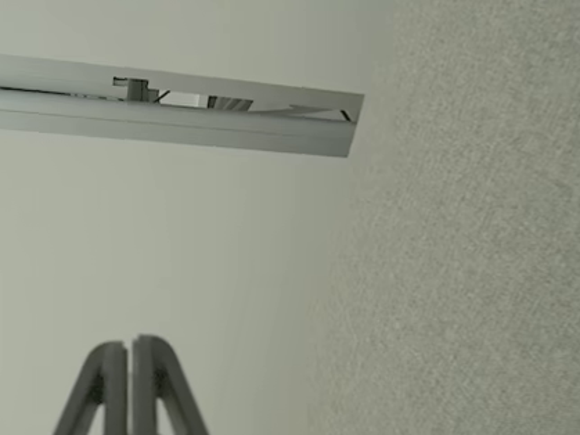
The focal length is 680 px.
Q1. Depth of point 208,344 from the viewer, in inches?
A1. 23.9in

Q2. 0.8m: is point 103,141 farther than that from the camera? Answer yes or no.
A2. no

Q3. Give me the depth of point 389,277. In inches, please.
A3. 13.1in

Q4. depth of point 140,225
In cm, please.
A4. 54.3cm

